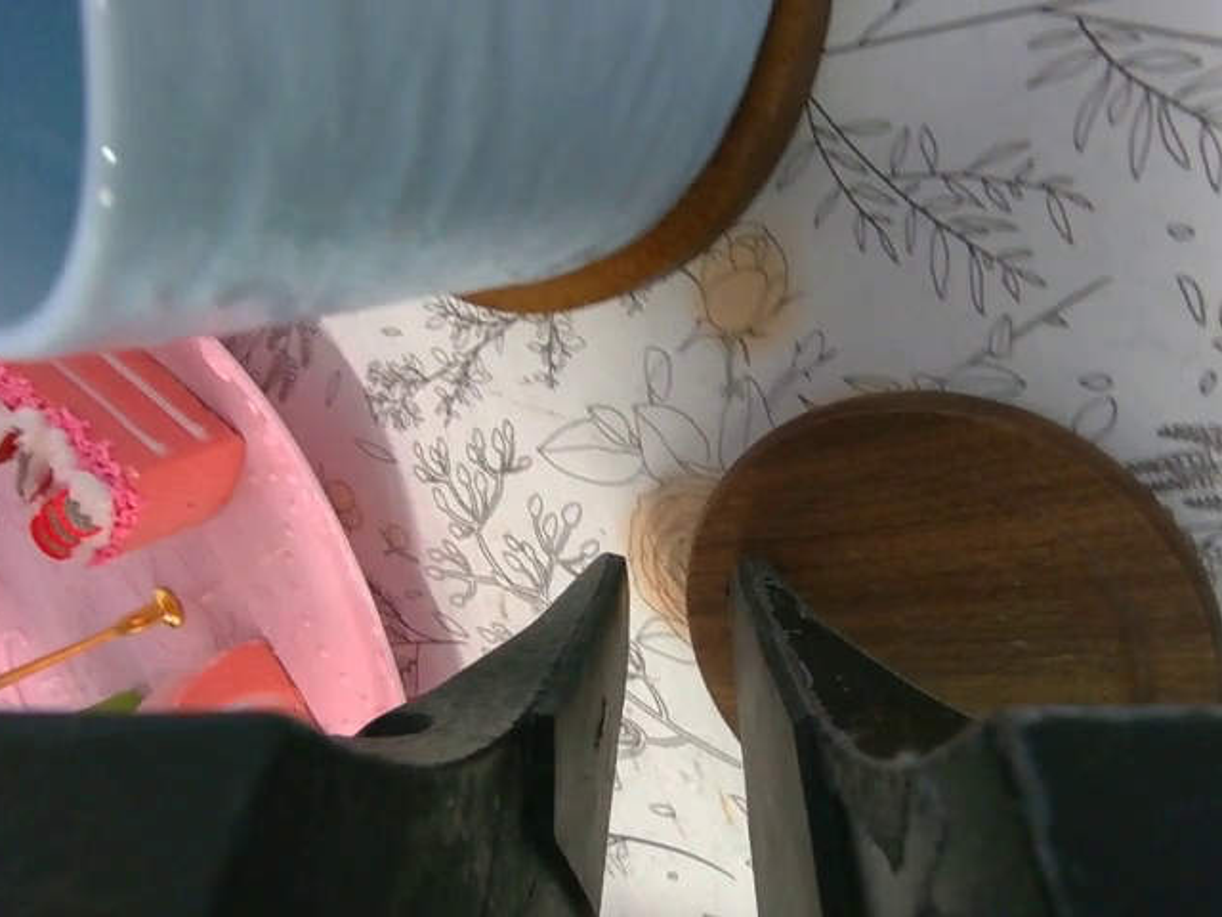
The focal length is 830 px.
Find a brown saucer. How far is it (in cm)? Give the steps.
Location: (970, 543)
Edges: (687, 567), (1189, 541)
Size in pixels = sqrt((1189 - 687)^2 + (567 - 541)^2) = 503 px
Real size ≈ 8.1 cm
Distance = focal length * real size / size in pixels = 830 * 8.1 / 503 = 13.4 cm
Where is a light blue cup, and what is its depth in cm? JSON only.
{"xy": [167, 170], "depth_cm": 6.1}
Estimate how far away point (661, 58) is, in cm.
9.6
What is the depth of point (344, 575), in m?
0.204
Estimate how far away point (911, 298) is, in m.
0.129
